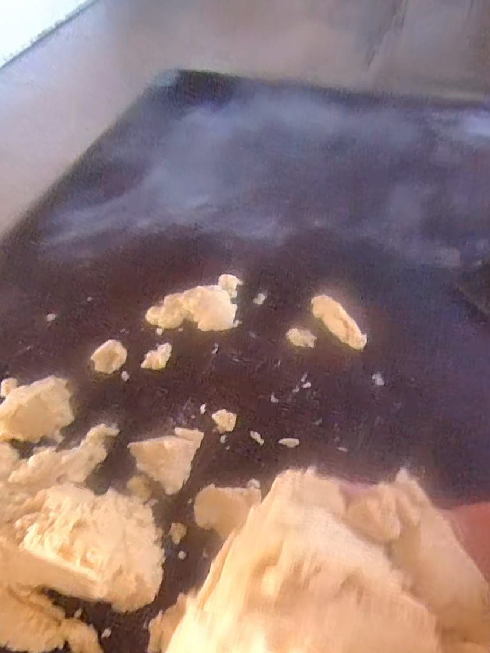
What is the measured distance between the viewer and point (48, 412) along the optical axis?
511 millimetres

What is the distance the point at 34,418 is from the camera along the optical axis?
1.656 ft

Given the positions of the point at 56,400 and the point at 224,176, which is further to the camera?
the point at 224,176

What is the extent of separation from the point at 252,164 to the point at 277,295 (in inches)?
11.20

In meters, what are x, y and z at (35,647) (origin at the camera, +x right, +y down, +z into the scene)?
(-0.184, 0.282, 0.404)

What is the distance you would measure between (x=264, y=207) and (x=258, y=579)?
615 mm

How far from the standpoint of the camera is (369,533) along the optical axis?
12.31 inches

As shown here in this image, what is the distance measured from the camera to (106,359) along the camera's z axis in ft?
1.837

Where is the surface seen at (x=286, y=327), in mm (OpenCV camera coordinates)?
(52, 2, 574)

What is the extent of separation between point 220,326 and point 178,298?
0.065m

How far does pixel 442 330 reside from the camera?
22.02 inches

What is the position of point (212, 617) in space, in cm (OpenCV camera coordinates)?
(-1.7, 15.7, 24.7)

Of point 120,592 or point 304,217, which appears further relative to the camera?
point 304,217

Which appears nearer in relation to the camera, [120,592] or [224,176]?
[120,592]

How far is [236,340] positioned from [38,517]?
0.975 feet

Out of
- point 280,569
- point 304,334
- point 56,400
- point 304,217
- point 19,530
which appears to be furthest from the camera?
point 304,217

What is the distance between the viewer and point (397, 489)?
0.317 meters

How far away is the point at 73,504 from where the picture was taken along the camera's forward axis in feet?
1.195

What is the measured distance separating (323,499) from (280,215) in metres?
0.515

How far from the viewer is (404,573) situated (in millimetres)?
301

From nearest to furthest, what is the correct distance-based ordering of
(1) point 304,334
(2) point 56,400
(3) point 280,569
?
(3) point 280,569
(2) point 56,400
(1) point 304,334

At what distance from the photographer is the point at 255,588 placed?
0.816 feet

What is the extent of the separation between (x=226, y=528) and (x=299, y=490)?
0.148 meters
